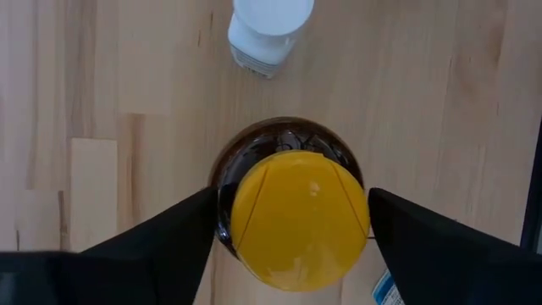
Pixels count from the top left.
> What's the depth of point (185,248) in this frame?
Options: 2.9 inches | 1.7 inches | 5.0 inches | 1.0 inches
2.9 inches
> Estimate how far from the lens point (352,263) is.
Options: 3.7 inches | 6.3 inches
3.7 inches
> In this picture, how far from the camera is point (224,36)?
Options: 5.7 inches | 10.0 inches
10.0 inches
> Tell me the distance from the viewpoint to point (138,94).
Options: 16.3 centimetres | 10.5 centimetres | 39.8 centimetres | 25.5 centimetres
25.5 centimetres
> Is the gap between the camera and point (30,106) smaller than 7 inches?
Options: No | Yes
No
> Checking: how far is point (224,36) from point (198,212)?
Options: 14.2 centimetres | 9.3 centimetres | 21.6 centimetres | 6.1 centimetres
21.6 centimetres
